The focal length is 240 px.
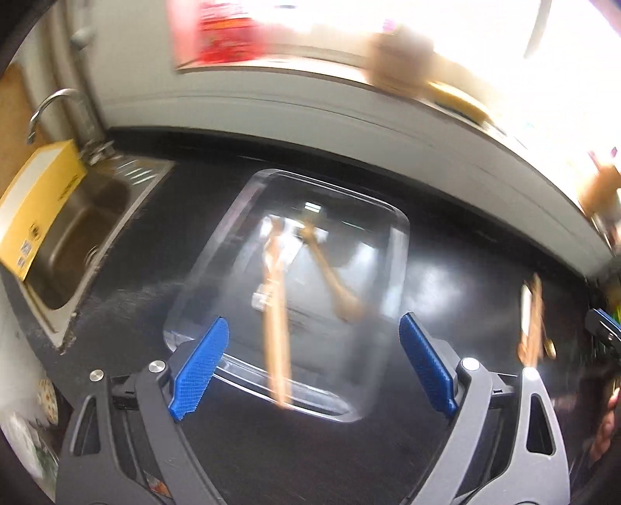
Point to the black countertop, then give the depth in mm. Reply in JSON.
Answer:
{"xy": [446, 284], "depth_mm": 308}

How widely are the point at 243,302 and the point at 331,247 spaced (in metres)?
0.131

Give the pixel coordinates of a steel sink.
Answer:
(82, 233)

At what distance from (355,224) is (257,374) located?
0.231 meters

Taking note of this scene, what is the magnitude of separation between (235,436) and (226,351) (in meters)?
0.099

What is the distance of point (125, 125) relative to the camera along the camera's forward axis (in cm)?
40.0

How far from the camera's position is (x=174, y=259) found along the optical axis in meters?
0.283

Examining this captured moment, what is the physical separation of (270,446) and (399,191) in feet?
1.319

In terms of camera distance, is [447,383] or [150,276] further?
[150,276]

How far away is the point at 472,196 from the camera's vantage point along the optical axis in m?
0.334

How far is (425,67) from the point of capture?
201 mm

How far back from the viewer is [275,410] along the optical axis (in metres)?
0.209

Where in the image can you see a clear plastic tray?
(392,249)

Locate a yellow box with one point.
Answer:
(37,206)

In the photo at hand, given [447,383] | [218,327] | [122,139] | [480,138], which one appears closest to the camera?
[447,383]

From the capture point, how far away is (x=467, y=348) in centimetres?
25.9

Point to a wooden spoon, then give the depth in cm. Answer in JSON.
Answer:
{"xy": [334, 280], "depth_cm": 28.8}

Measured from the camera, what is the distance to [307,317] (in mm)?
263

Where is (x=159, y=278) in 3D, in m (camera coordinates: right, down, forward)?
(-0.199, 0.034, 0.266)

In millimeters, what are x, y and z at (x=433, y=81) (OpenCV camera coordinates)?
(161, -225, 224)

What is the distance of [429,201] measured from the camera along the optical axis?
0.361m

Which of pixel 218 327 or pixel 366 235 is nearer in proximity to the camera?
pixel 218 327
